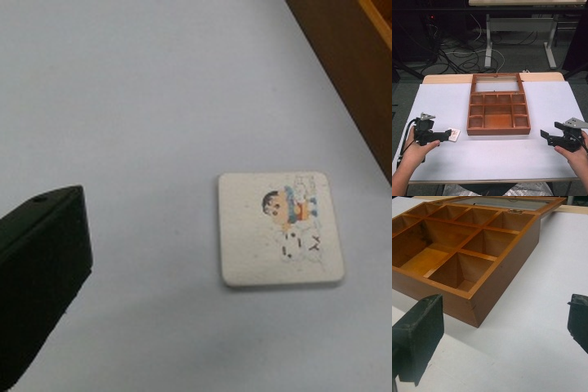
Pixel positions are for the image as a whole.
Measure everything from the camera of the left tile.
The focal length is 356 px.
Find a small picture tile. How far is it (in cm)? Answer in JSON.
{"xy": [278, 229], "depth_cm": 17.1}
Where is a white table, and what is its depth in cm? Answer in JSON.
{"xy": [54, 98], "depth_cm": 19.8}
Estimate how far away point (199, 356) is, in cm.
15.1
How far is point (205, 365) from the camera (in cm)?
14.9
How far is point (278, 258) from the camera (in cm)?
16.5
